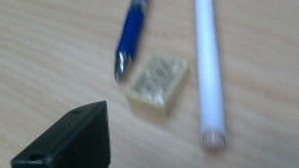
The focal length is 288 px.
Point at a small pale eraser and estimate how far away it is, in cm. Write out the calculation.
Position in the image: (158, 81)
Opposite edges: (143, 112), (170, 56)
Apparent size = √((170 − 143)² + (112 − 56)²) = 62 px
Actual size ≈ 3.5 cm
Depth = focal length × actual size / apparent size = 288 × 3.5 / 62 = 16.3 cm
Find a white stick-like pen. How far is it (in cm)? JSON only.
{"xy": [209, 52], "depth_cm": 16.7}
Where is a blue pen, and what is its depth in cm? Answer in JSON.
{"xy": [138, 10], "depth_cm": 18.7}
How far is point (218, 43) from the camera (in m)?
0.183
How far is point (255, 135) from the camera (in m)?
0.148
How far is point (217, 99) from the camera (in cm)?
14.7
